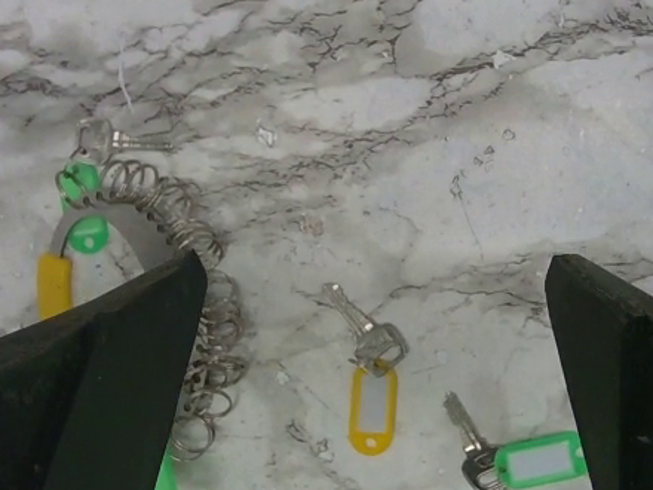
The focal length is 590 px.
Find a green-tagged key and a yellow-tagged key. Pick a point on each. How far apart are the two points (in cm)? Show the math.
Green-tagged key: at (548, 459), depth ≈ 28.5 cm
Yellow-tagged key: at (373, 417), depth ≈ 29.6 cm
Difference across the image ≈ 8.8 cm
Depth difference = 29.6 − 28.5 = 1.1 cm
Straight-line distance = √(difference across the image² + depth difference²) = √(8.8² + 1.1²) = 8.9 cm
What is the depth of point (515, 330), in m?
0.288
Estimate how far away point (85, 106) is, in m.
0.306
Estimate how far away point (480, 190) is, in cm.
28.7
